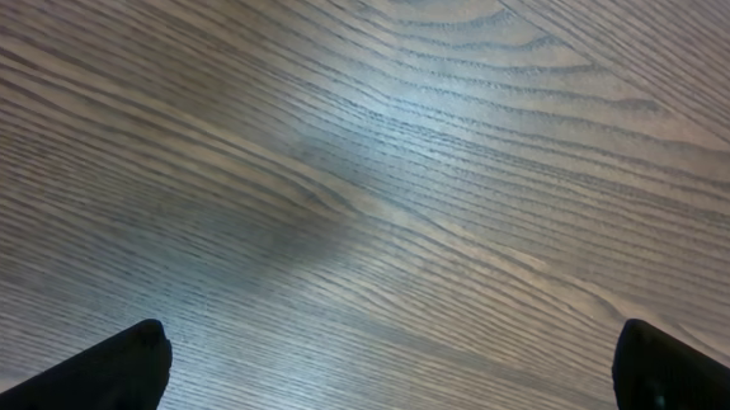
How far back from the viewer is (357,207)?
23.2 centimetres

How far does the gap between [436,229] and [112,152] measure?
0.176 meters

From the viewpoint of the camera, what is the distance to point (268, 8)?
0.665 ft

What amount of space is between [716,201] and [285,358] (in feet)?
0.989

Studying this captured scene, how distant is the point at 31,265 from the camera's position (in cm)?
21.0

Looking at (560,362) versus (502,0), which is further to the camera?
(560,362)

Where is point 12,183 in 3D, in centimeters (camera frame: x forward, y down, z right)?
(20.1, -1.1, -17.2)

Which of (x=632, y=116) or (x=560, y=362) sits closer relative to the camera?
(x=632, y=116)

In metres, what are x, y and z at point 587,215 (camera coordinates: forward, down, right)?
(0.258, 0.006, 0.141)

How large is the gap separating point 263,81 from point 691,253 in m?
0.300

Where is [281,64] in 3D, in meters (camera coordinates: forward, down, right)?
(0.209, -0.072, -0.043)

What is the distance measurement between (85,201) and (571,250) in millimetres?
280

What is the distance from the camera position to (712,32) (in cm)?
24.6

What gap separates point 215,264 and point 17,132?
0.112 metres

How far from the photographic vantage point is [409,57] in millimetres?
219

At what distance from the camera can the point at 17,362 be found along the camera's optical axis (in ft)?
0.721

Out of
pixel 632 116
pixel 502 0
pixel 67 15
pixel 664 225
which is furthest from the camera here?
pixel 664 225

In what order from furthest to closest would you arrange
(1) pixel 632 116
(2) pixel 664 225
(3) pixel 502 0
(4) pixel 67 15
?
(2) pixel 664 225
(1) pixel 632 116
(3) pixel 502 0
(4) pixel 67 15

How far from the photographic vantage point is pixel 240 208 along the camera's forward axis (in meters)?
0.221

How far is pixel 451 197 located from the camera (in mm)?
240

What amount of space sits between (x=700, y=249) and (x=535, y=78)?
0.176m

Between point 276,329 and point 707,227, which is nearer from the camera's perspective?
point 276,329

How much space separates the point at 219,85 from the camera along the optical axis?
207mm
